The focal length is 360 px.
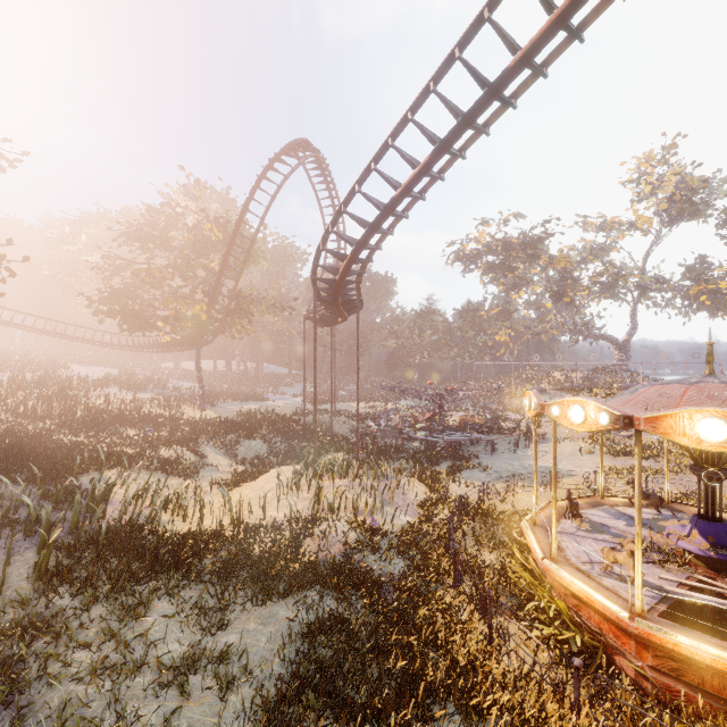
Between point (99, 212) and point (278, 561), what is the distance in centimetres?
6630

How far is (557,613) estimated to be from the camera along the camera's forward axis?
27.5 ft

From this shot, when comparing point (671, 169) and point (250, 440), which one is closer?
point (250, 440)

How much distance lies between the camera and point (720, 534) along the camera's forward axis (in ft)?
26.7

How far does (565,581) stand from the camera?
7633 mm

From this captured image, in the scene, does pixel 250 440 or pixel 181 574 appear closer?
pixel 181 574

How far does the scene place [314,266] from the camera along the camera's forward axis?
623 inches

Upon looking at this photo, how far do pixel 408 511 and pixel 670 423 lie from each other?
10.3m

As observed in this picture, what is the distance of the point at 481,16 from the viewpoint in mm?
8461

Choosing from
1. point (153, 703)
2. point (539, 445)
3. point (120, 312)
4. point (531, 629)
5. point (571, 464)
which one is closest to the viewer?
point (153, 703)

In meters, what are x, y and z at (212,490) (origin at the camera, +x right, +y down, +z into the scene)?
(-7.07, 5.95, 17.08)

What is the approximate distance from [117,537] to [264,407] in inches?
1287

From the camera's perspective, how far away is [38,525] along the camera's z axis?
9812 mm

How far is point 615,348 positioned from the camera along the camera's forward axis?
51938 mm

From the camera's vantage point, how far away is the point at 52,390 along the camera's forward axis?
2775 centimetres

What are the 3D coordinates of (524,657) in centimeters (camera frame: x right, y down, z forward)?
(314, 573, 710)

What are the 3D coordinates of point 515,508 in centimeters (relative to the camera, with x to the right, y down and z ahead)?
(623, 595, 1492)

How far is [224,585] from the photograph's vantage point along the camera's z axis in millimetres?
8469

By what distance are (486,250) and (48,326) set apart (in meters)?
83.4

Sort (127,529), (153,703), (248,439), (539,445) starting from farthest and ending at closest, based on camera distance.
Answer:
1. (539,445)
2. (248,439)
3. (127,529)
4. (153,703)

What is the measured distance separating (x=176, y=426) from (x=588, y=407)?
27682 millimetres

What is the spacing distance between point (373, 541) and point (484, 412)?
34775 millimetres
